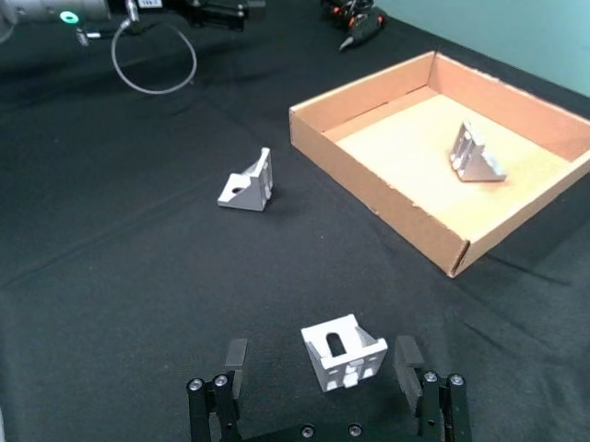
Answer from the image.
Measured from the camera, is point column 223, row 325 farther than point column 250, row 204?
no

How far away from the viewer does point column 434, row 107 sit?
In this image, the depth of point column 434, row 107 is roughly 40.4 cm.

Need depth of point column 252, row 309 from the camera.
Point column 252, row 309 lies at roughly 24.5 cm from the camera.

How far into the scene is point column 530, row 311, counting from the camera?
The distance between the lens and point column 530, row 311 is 24.1 cm.

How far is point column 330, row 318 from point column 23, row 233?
The estimated distance from point column 23, row 233 to point column 330, row 318 is 25.7 cm.

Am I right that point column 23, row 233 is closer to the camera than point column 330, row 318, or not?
no

